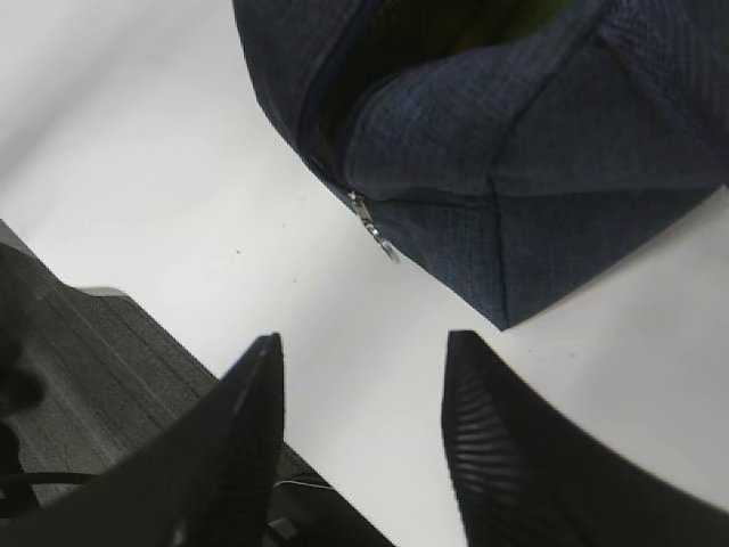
Question: Are the gripper and the bag @ (x=517, y=141) aligned to within 0.04 meters? Answer in JSON.
Answer: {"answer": false}

Question: How far in front of the tool tip does the bag @ (x=517, y=141) sit along the gripper's pointing direction, ignoring sideways offset? I need it in m. Answer in JSON.
Answer: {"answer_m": 0.04}

